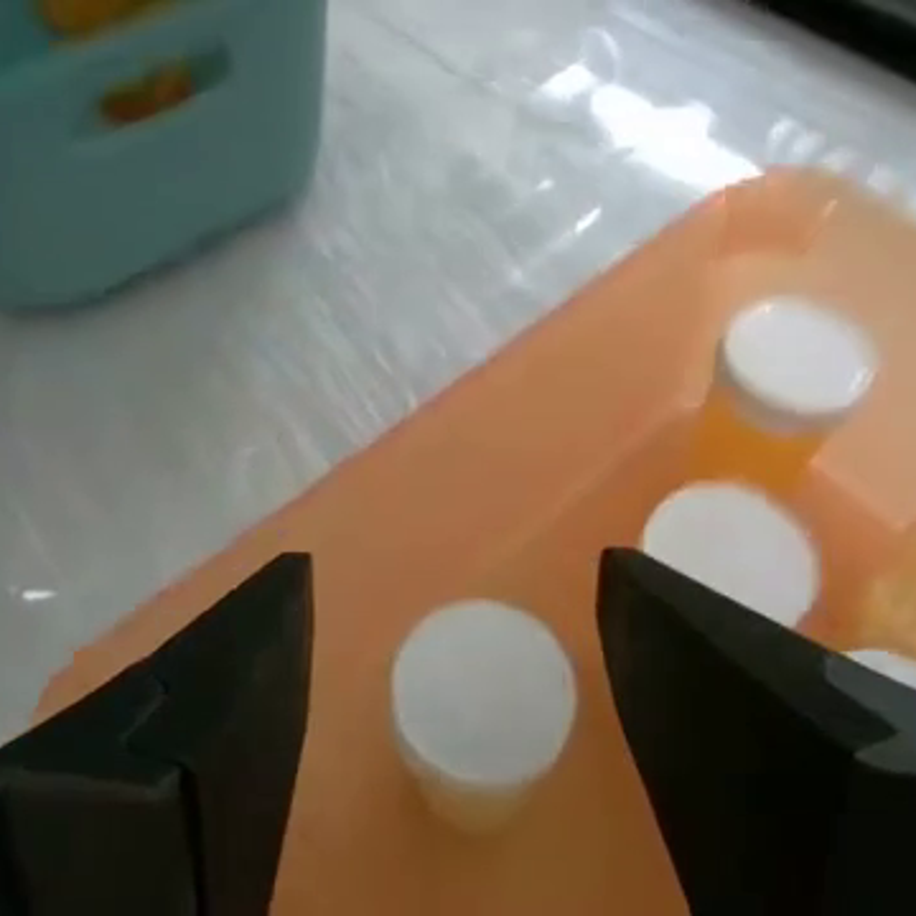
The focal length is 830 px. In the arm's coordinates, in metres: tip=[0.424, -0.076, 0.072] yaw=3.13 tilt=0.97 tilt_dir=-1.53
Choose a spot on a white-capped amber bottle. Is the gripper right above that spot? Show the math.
White-capped amber bottle: at (479, 703)
Where the gripper would land: (472, 634)
Offset right in the image ~ 0.001 m
Offset up in the image ~ -0.010 m
Image right, in the arm's axes = (cos(yaw), sin(yaw)) = (cos(3.13), sin(3.13)) = (-1.000, 0.012)
Image up, in the arm's axes = (-sin(yaw), cos(yaw)) = (-0.012, -1.000)
Move = offset right * image right + offset up * image up = 0.001 * (-1.000, 0.012) + (-0.010) * (-0.012, -1.000) = (-0.001, 0.010) m
Goal = tip + move = (0.424, -0.076) + (-0.001, 0.010) = (0.423, -0.066) m
Distance to move = sqrt((-0.001)**2 + 0.010**2) = 0.010 m
Lined up (within 0.02 m)? 0.010 < 0.02, so yes
